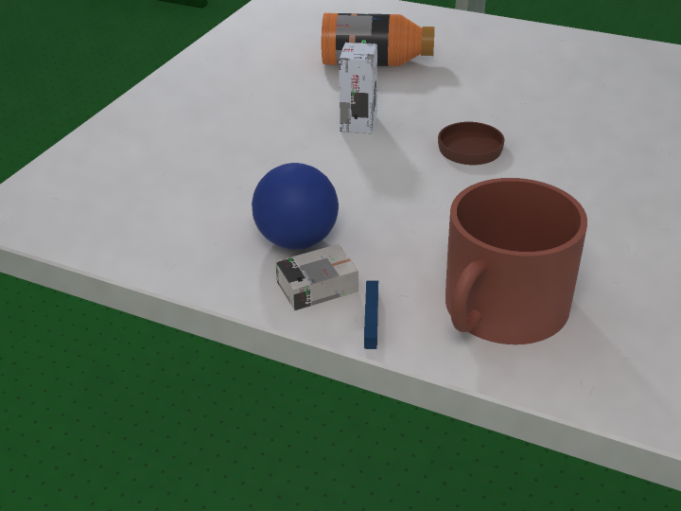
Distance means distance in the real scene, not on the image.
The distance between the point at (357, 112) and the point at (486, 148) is 123 millimeters.
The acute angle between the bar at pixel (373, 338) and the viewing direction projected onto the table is 4 deg.
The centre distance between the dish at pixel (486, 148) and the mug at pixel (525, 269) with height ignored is 215 millimeters.
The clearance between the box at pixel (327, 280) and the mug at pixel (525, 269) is 63 millimeters.
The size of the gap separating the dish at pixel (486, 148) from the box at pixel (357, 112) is 64 millimeters.
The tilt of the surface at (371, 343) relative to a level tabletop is 89 deg.
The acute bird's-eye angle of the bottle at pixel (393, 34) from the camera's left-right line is 5 deg.
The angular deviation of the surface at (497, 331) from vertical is 1 deg.
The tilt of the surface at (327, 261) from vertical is 90 deg.
